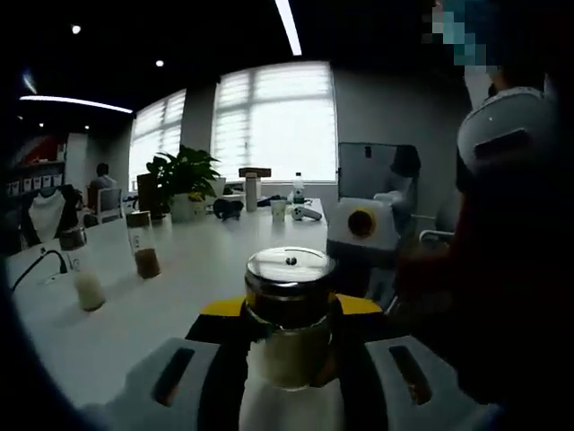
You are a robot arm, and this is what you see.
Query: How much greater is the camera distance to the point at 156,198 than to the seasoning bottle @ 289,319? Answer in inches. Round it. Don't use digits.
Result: Twenty-eight inches
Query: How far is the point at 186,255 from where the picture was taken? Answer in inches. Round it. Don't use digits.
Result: Sixteen inches
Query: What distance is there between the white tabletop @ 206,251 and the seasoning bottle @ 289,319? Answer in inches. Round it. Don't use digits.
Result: Sixteen inches
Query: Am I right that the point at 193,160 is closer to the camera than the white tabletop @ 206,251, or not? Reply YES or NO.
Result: NO
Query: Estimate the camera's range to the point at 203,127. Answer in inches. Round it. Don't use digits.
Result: Ninety-two inches
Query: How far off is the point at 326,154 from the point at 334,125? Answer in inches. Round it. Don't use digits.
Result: Fifteen inches
